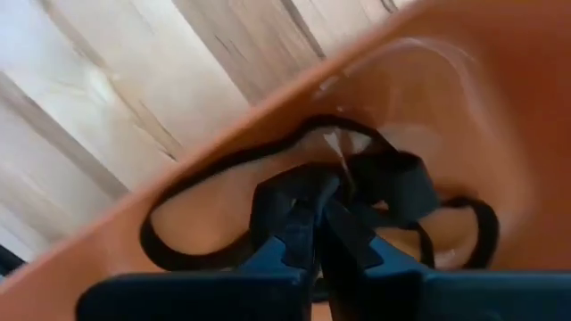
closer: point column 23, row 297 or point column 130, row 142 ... point column 130, row 142
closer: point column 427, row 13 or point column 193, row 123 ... point column 427, row 13
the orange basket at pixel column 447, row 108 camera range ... 15 centimeters
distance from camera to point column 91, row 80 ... 14 centimeters
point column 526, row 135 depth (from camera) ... 15 centimeters
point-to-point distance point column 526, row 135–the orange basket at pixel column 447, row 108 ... 5 centimeters
